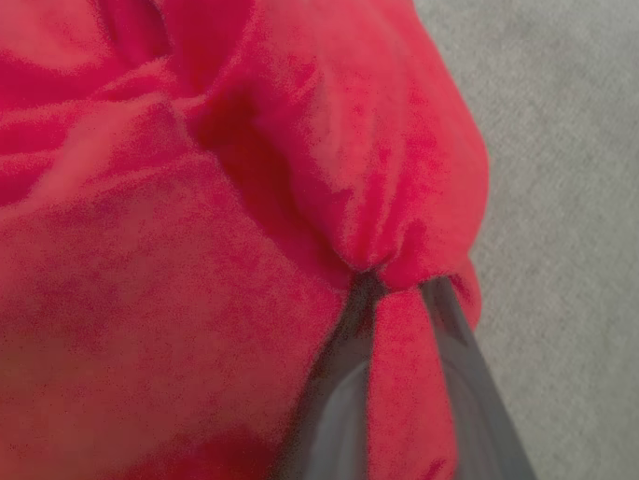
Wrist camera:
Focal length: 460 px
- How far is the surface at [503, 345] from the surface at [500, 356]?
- about 0.003 m
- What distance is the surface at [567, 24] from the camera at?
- about 0.203 m
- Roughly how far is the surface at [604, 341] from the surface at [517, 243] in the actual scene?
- about 0.043 m
